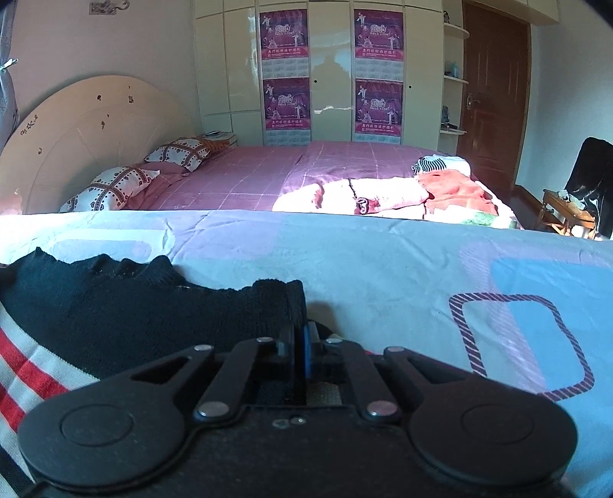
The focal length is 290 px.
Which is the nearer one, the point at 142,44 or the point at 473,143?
the point at 142,44

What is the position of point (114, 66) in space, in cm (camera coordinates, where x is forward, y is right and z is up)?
(110.0, -110.2, 115.4)

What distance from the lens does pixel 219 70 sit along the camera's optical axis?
1.928 metres

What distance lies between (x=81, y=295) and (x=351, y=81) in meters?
2.341

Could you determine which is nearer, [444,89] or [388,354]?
[388,354]

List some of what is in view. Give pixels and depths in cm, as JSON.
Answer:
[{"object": "pink bed", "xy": [249, 180], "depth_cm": 127.3}, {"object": "blue sheet", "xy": [383, 276], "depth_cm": 22.8}]

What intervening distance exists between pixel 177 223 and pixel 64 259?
0.161 metres

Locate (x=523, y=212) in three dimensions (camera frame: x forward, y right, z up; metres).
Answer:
(2.107, 2.137, 0.487)

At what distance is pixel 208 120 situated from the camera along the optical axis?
2.212 meters

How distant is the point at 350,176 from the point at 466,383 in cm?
111.0

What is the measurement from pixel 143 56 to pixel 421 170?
1.850 meters

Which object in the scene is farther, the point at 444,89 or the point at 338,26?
the point at 444,89

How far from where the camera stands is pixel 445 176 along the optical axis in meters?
1.040

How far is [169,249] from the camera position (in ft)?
0.876

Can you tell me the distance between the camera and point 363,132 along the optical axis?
2157 millimetres

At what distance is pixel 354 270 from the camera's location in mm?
235

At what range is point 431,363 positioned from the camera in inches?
2.97

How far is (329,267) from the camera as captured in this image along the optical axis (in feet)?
0.780
